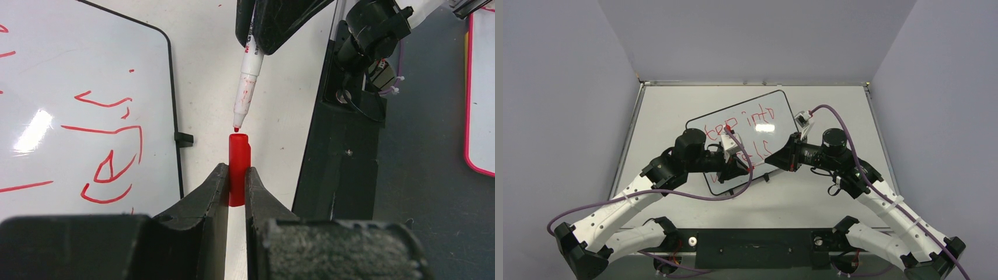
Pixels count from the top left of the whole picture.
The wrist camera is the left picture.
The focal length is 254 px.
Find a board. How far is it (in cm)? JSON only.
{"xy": [70, 58], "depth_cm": 31.1}
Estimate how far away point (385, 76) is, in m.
0.50
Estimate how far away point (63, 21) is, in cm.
32.1
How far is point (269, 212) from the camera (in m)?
0.08
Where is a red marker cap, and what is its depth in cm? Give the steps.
Location: (238, 155)
Edges: (239, 133), (239, 206)
Apparent size = 206 - 133 = 73 px
True size ≈ 4.1 cm
Depth = focal length * true size / apparent size = 254 * 4.1 / 73 = 14.3 cm
